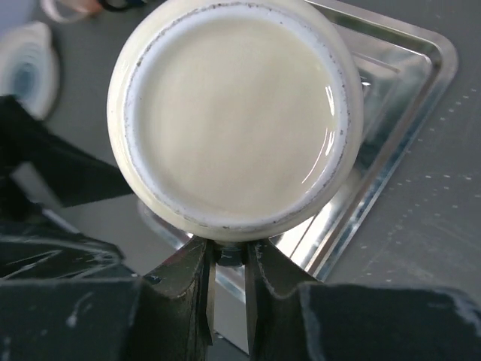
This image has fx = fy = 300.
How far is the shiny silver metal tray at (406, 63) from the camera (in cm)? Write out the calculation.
Actual span ≈ 24.0 cm
Opposite edges: (351, 238), (385, 16)
Apparent span = √((385 − 351)² + (238 − 16)²) = 225 px
Depth = focal length × actual span / apparent span = 300 × 24.0 / 225 = 32.0 cm
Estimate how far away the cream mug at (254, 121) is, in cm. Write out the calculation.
Actual span ≈ 8.3 cm
Opposite edges: (107, 121), (362, 121)
Apparent span = 362 − 107 = 255 px
Depth = focal length × actual span / apparent span = 300 × 8.3 / 255 = 9.8 cm
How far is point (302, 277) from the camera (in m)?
0.077
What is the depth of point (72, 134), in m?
0.481
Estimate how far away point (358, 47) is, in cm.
32.2
